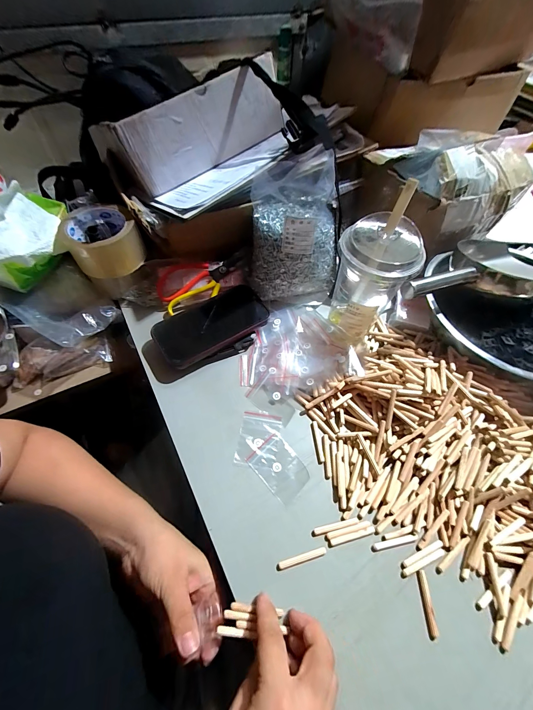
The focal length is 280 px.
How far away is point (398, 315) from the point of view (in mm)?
440

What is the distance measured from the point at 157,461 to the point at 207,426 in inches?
10.69

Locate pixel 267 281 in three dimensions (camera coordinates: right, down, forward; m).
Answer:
(0.001, -0.112, 0.431)

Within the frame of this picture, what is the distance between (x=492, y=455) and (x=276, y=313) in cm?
32.3

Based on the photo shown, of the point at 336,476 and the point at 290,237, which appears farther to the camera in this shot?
the point at 290,237

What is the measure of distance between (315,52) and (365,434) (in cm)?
71.2

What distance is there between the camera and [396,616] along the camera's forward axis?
26.8cm

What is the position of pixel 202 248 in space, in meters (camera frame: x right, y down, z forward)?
(-0.101, -0.167, 0.447)

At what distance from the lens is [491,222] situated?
0.446m

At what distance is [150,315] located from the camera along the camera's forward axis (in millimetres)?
445

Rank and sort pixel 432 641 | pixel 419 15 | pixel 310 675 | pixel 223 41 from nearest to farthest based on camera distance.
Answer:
1. pixel 310 675
2. pixel 432 641
3. pixel 419 15
4. pixel 223 41

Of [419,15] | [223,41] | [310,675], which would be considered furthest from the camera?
[223,41]

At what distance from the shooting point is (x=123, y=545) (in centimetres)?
29.2

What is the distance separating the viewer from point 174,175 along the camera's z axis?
0.412m

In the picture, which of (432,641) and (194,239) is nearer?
(432,641)

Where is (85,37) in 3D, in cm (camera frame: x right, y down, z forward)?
(-24.3, -42.8, 38.2)

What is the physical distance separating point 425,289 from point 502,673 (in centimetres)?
37.1

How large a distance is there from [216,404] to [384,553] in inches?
9.72

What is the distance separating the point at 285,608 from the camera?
0.267m

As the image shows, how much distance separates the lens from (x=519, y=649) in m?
0.259

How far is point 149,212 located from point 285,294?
0.737ft

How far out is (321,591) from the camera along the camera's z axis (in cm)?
27.5

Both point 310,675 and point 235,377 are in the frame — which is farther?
point 235,377
